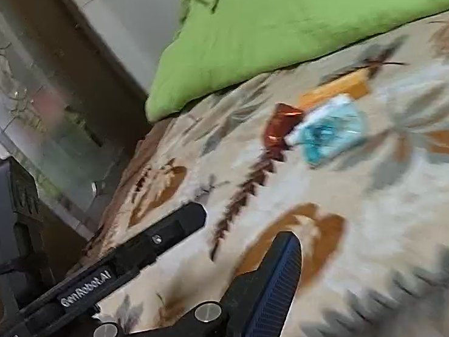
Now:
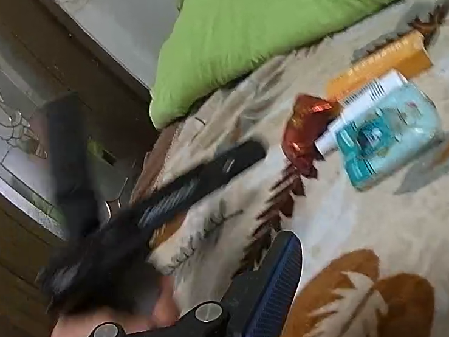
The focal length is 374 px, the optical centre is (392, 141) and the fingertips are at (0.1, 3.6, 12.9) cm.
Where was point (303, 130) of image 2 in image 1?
[279, 127]
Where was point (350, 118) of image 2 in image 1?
[312, 121]
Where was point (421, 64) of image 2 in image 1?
[363, 90]
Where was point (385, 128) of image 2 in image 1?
[333, 129]
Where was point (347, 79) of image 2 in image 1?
[313, 96]
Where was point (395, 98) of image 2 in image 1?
[342, 111]
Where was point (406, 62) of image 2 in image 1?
[354, 88]
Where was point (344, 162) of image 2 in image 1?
[304, 150]
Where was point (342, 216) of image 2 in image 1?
[298, 184]
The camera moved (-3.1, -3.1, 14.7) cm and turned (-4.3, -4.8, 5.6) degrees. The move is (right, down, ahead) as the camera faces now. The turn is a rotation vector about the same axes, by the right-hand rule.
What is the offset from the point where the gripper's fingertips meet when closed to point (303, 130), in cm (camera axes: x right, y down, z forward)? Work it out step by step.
In image 1: (279, 127)
Lens distortion: small
Without the rotation = (279, 127) rotated by (4.3, 4.8, -5.6) degrees = (310, 109)
Parallax in y = 109 - 130 = -21 px
Pixels from centre = 109 - 141 = -32 px
Depth = (focal length * move down - pixels from centre * move ahead) / parallax = (374 * (-3.1) - (-32) * 14.7) / (-21) = (-1159.4 - (-470.4)) / (-21) = -689 / (-21) = 32.8 cm
Right of the camera ≈ -8.0 cm
Down from the camera ≈ -1.0 cm
From the fingertips = (right, down, depth) - fingertips = (-8.0, -1.0, 32.8) - (0.1, 3.6, 12.9) = (-8.1, -4.6, 19.9) cm
Between the fingers? no
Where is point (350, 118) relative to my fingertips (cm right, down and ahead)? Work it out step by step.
In image 1: (312, 121)
Lens distortion: too large to triangulate
Estimated depth ≈ 30.8 cm
Right of the camera = (x - centre x) * depth / focal length = (350 - 392) * 30.8 / 374 = -3.5 cm
Down from the camera = (y - centre y) * depth / focal length = (118 - 141) * 30.8 / 374 = -1.9 cm
From the fingertips = (right, down, depth) - fingertips = (-3.5, -1.9, 30.8) - (0.1, 3.6, 12.9) = (-3.6, -5.5, 17.9) cm
Between the fingers? no
